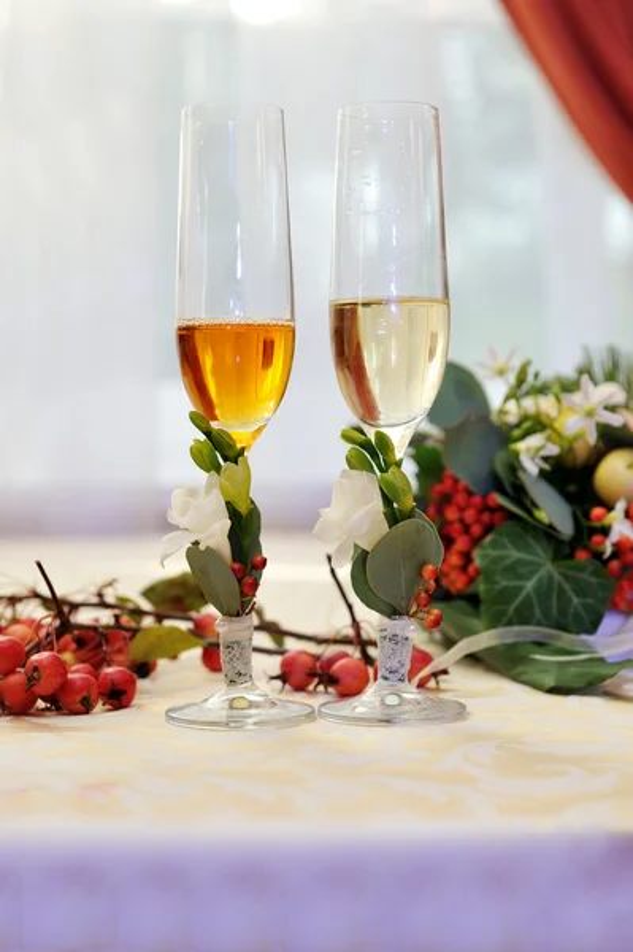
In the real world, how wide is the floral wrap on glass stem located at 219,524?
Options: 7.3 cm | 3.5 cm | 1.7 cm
3.5 cm
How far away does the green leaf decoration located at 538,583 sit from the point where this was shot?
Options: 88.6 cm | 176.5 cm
88.6 cm
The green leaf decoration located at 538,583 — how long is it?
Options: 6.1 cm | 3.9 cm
6.1 cm
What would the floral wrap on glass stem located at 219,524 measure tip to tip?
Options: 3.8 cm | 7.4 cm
7.4 cm
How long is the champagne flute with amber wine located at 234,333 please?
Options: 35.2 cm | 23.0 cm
23.0 cm
